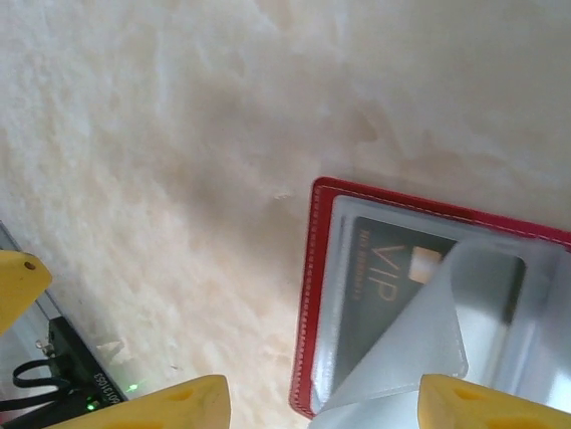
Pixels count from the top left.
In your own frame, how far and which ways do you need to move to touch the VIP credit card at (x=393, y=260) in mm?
Right by 24 millimeters, up by 8 millimeters, forward by 51 millimeters
